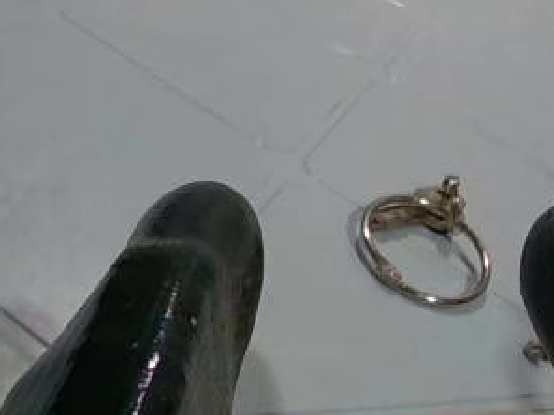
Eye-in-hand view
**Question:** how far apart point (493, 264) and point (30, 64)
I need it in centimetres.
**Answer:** roughly 16.1 centimetres

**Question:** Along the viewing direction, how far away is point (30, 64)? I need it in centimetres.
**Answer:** Around 24.9 centimetres.

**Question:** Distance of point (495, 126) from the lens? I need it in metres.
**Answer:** Point (495, 126) sits about 0.333 metres away.

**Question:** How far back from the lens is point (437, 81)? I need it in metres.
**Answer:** It's about 0.356 metres away.

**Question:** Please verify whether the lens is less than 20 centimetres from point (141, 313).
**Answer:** Yes.

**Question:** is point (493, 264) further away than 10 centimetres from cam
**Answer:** Yes.

